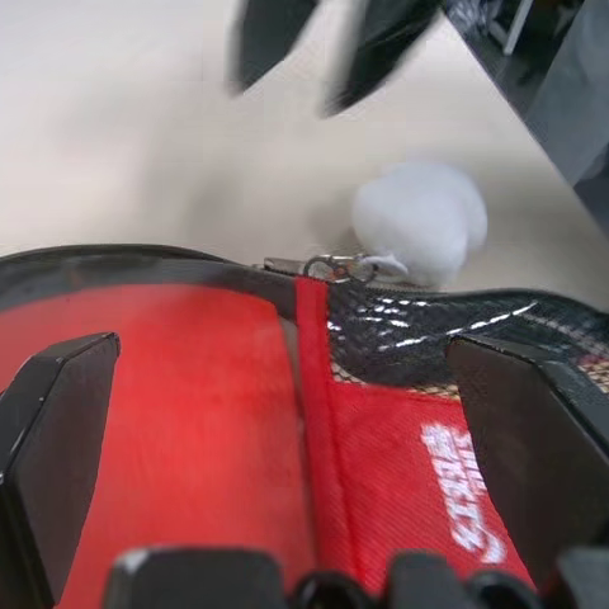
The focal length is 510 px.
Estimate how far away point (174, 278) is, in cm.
20.7
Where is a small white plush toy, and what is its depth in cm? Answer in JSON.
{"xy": [419, 216], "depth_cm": 20.5}
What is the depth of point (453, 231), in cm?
20.3
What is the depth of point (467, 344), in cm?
9.7
